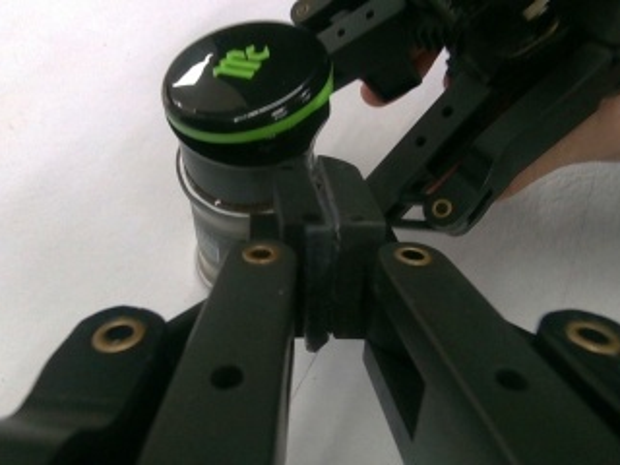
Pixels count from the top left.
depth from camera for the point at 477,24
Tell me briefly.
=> Approximately 111 millimetres.
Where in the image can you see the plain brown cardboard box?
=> I'd need a view that shows the plain brown cardboard box, and this one doesn't.
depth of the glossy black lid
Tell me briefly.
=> I'd estimate 95 millimetres.
